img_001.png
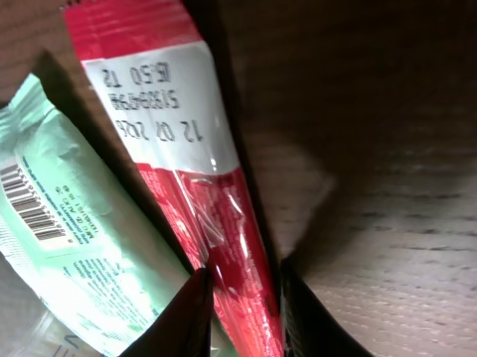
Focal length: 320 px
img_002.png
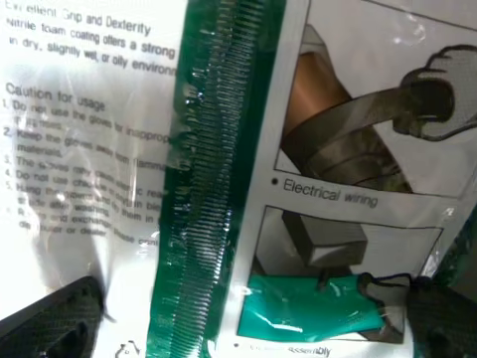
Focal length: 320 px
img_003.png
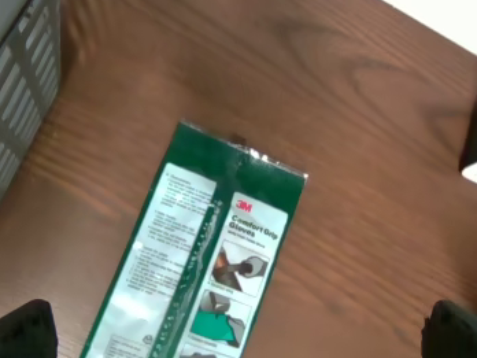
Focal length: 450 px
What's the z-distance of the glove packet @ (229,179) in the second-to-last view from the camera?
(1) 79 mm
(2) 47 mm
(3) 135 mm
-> (1) 79 mm
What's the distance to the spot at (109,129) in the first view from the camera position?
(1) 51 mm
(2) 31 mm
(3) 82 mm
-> (3) 82 mm
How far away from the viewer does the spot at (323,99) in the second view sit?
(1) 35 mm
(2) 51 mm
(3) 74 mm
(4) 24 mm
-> (3) 74 mm
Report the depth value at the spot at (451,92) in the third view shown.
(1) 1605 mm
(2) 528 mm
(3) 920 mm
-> (2) 528 mm
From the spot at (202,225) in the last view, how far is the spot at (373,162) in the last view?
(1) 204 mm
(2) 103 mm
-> (1) 204 mm
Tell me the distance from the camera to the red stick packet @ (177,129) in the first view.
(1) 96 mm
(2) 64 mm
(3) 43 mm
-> (2) 64 mm
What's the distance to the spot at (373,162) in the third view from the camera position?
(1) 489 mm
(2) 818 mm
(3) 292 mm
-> (1) 489 mm
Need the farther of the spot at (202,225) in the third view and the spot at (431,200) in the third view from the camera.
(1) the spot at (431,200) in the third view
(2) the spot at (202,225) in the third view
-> (1) the spot at (431,200) in the third view
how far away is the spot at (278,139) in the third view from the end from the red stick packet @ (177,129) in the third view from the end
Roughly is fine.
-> 20 mm
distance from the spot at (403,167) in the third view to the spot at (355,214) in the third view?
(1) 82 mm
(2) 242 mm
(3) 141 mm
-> (1) 82 mm
